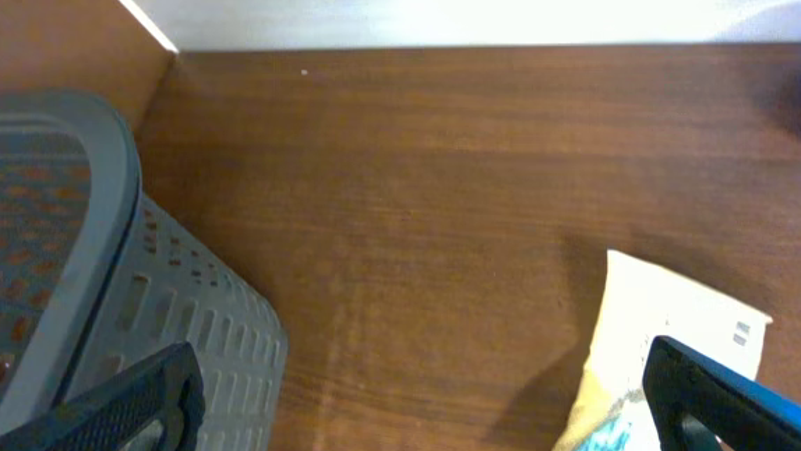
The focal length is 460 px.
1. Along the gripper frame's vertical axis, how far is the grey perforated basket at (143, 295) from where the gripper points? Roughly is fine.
down: 7 cm
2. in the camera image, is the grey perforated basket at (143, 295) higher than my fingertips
yes
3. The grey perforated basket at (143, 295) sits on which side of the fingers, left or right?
left
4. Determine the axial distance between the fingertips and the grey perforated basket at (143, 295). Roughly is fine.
approximately 11 cm
